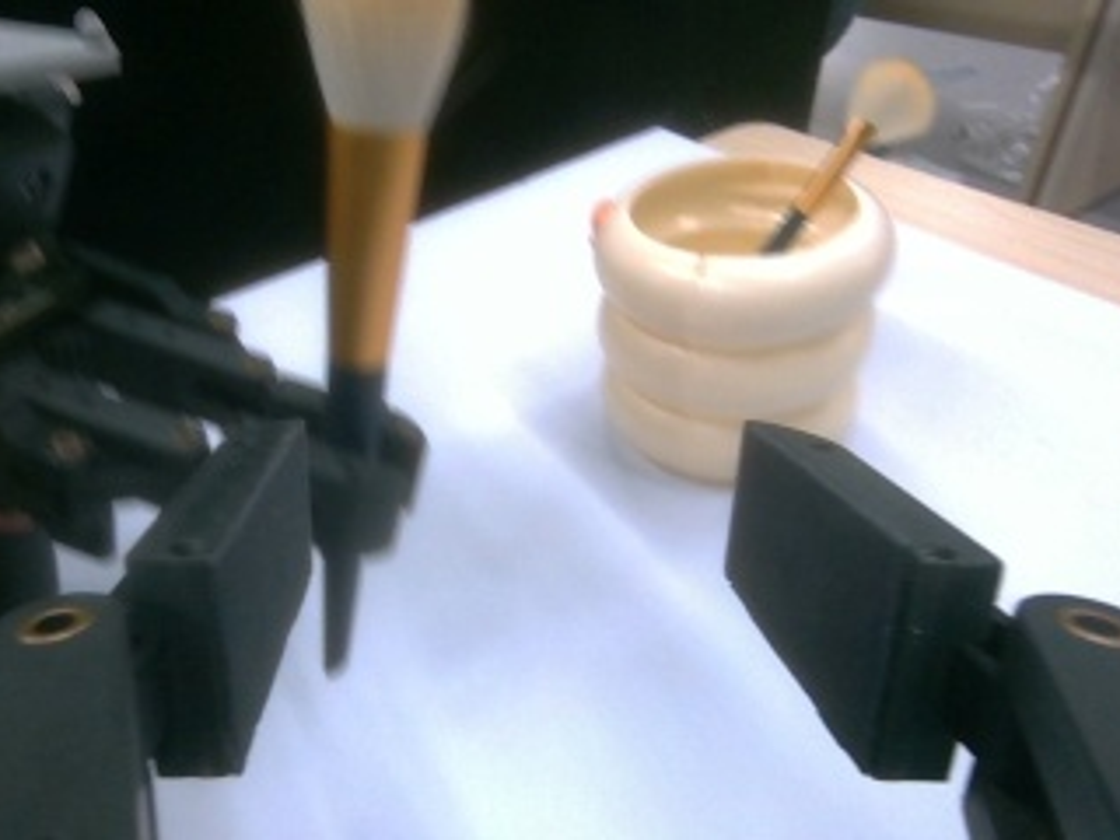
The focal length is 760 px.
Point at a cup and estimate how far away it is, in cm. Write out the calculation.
Location: (736, 323)
Opposite edges: (599, 330), (868, 309)
Size in pixels = √((868 - 599)² + (330 - 309)²) = 270 px
Real size ≈ 9.3 cm
Depth = focal length × real size / size in pixels = 760 × 9.3 / 270 = 26.2 cm
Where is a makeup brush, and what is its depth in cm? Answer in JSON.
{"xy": [890, 99], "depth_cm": 25.7}
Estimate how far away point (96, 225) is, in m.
0.492
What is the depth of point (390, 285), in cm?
14.7
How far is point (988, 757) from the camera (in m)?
0.067
